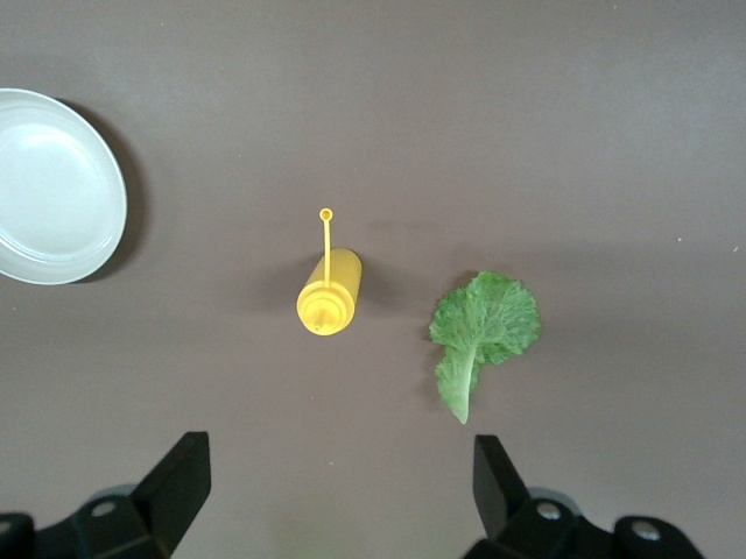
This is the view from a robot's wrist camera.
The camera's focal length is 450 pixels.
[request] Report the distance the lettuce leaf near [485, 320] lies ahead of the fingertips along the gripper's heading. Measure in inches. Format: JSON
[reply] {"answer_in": 13.2}
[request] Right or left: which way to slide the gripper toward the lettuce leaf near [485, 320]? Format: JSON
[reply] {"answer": "right"}
